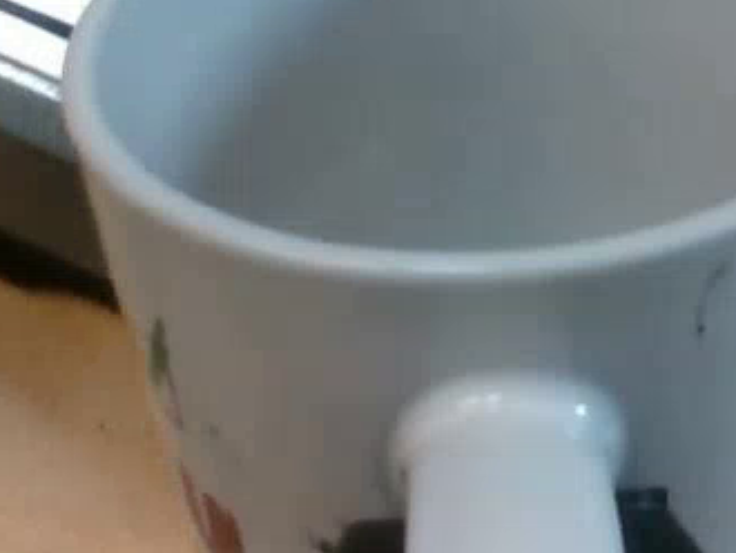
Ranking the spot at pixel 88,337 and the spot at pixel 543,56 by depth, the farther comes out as the spot at pixel 88,337.
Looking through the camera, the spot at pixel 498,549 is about 10 centimeters away.
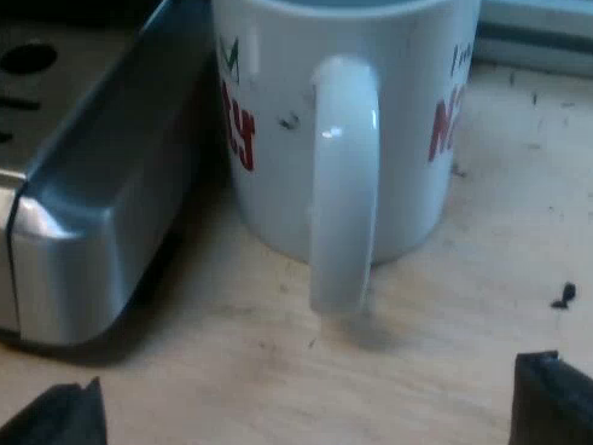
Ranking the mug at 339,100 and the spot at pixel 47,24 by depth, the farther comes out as the spot at pixel 47,24.
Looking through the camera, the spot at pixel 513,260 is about 26 centimeters away.
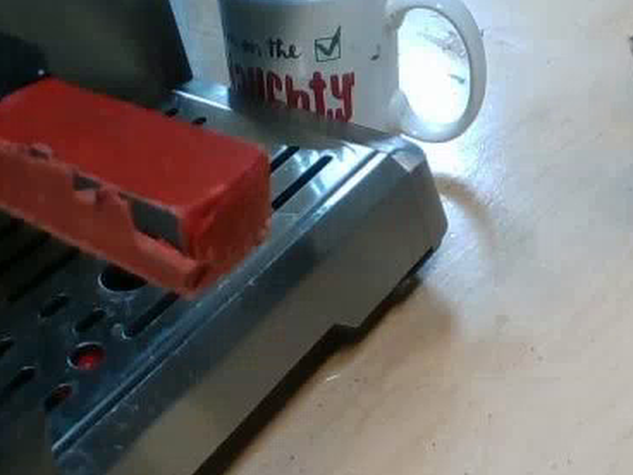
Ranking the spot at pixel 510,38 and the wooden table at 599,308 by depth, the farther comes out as the spot at pixel 510,38.
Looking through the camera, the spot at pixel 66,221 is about 16 centimeters away.
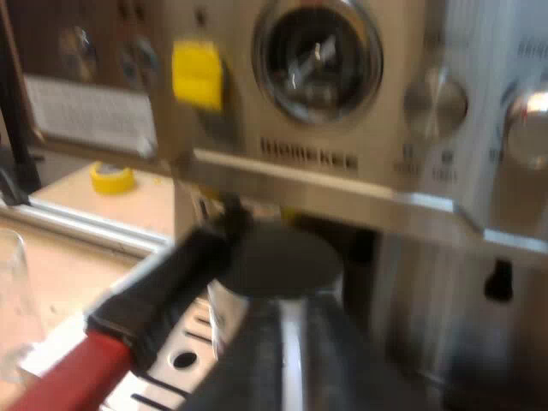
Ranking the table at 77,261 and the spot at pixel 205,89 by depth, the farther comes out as the table at 77,261.
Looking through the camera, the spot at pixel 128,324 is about 20 centimeters away.
